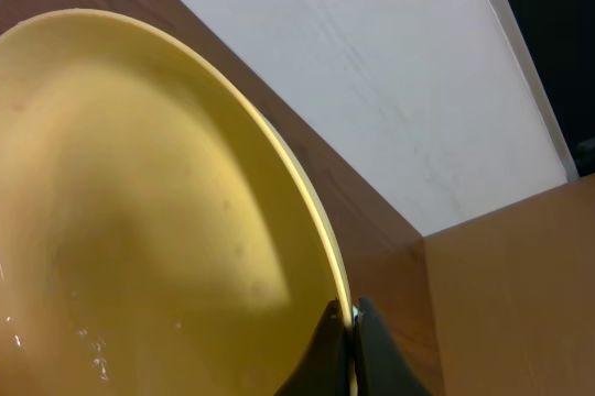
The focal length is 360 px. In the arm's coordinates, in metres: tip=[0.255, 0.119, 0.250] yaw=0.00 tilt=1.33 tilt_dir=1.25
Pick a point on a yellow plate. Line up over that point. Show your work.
Yellow plate: at (169, 278)
Going straight down, the gripper lands at: (161, 382)
Offset right in the image ≈ -0.021 m, ignoring height (the point only appears right of the landing spot because of the viewpoint)
Offset up in the image ≈ 0.026 m
Image right, in the arm's axes = (cos(yaw), sin(yaw)) = (cos(0.00), sin(0.00)) = (1.000, 0.000)
Image up, in the arm's axes = (-sin(yaw), cos(yaw)) = (0.000, 1.000)
Move = offset right · image right + offset up · image up = -0.021 · (1.000, 0.000) + 0.026 · (0.000, 1.000) = (-0.021, 0.026) m
New position = tip + move = (0.255, 0.119) + (-0.021, 0.026) = (0.234, 0.145) m
Length of the move = √((-0.021)² + 0.026²) = 0.033 m
Lined up to begin with (within 0.02 m)? 0.033 ≥ 0.02, so no
